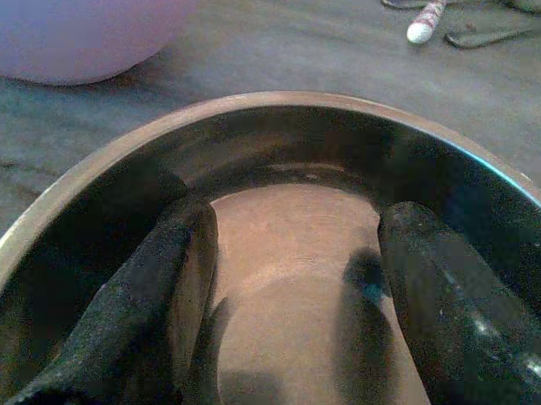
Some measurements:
The spot at (x=393, y=122) — depth in cm? Format: JSON
Answer: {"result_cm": 10.5}
I'd like to know the distance between the spot at (x=251, y=120) and the spot at (x=393, y=122). Use cm. Format: JSON
Answer: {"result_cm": 4.3}
Distance of the spot at (x=193, y=108) from the lens in cm? Format: JSON
Answer: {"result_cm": 9.7}
how far behind the spot at (x=139, y=143), depth-wise, is the spot at (x=344, y=146) in cm? Format: JSON
Answer: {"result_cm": 2.4}
Give the depth of the spot at (x=251, y=120) relative to the camera. Use cm. Format: JSON
Answer: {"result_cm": 10.3}
camera to the spot at (x=419, y=130) distance pls
Use cm. Format: JSON
Answer: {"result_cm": 10.4}
